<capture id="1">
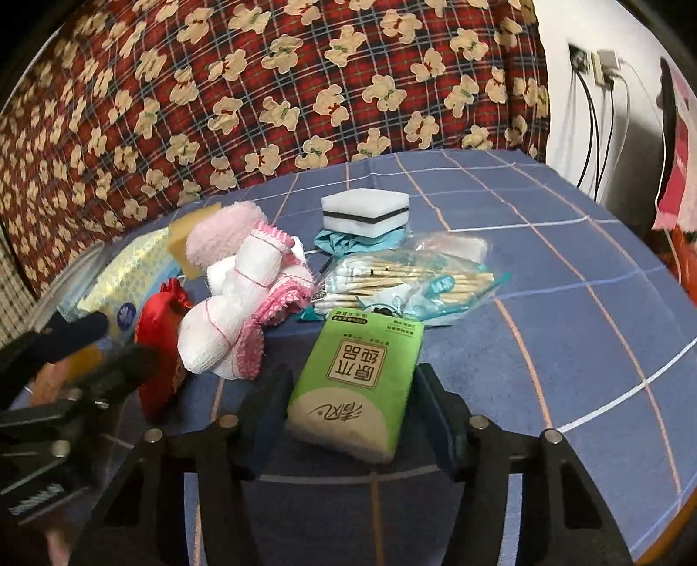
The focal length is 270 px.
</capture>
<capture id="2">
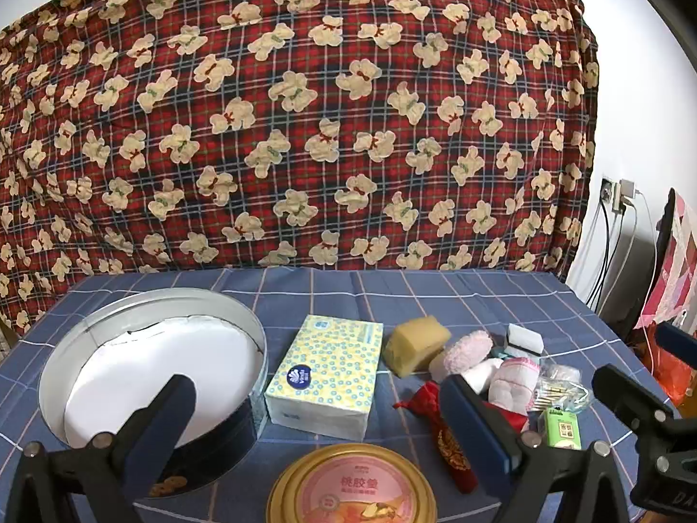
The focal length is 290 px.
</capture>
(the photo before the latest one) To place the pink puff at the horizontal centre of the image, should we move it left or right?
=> Right.
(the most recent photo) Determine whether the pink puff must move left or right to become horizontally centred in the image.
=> Left.
